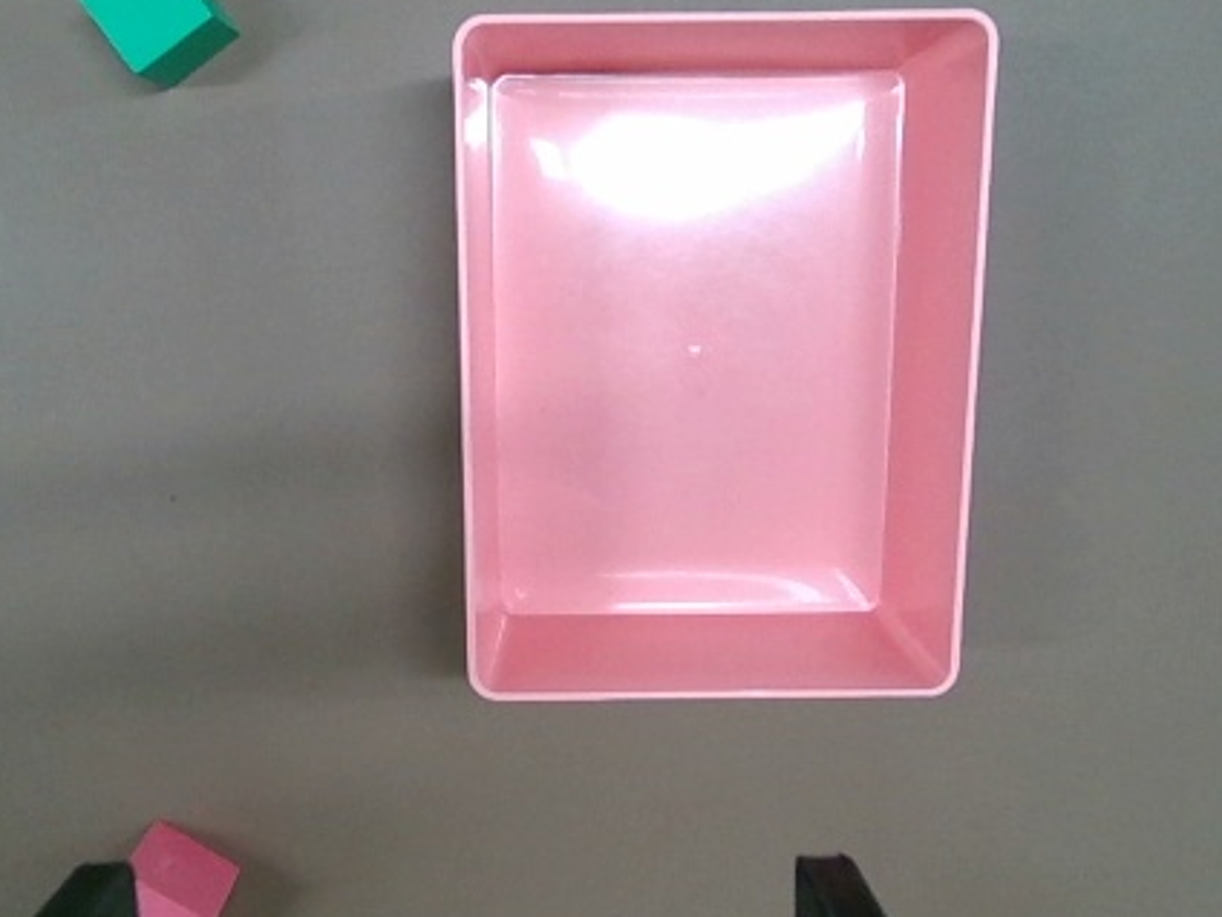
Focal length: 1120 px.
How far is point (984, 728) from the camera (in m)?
0.658
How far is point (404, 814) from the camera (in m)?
0.677
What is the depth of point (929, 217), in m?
0.565
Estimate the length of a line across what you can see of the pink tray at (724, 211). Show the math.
Physical size ≈ 32.3 cm
Edge pixels: (725, 14), (732, 692)
Size in the image = √((732 - 725)² + (692 - 14)²) = 678 px
